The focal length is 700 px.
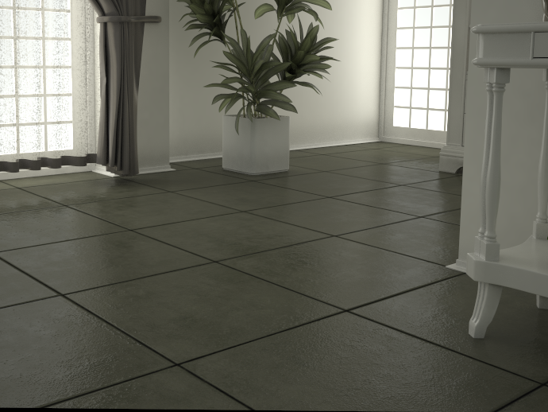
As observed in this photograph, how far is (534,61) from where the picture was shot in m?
1.64

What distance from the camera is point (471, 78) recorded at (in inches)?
93.2

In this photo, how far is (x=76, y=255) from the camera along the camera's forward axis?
99.8 inches

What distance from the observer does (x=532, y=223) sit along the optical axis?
228cm

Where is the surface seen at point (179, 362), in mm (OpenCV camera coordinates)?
(-224, 368, 1685)

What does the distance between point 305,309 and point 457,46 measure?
296 centimetres

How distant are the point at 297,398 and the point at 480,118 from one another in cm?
126

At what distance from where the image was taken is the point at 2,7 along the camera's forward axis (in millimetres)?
3573

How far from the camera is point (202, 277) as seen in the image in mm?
2320

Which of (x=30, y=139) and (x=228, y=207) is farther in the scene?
(x=30, y=139)

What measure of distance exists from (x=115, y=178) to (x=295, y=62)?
4.40ft

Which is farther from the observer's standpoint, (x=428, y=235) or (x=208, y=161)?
(x=208, y=161)

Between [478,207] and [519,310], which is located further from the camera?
[478,207]

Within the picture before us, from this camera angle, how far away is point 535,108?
222 centimetres

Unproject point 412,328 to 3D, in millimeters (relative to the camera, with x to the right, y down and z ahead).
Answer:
(371, 326, 1944)

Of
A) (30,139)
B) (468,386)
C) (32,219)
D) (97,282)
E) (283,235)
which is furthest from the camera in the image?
(30,139)

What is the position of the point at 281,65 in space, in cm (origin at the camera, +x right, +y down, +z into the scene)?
(5, -84, 415)

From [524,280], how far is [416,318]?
0.35 metres

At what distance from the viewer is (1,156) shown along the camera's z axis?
371 cm

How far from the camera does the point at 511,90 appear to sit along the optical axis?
2270 millimetres

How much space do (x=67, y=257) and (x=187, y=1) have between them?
2401mm

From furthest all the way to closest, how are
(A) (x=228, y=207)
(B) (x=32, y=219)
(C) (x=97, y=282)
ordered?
1. (A) (x=228, y=207)
2. (B) (x=32, y=219)
3. (C) (x=97, y=282)

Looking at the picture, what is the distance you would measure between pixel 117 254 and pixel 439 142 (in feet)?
12.8
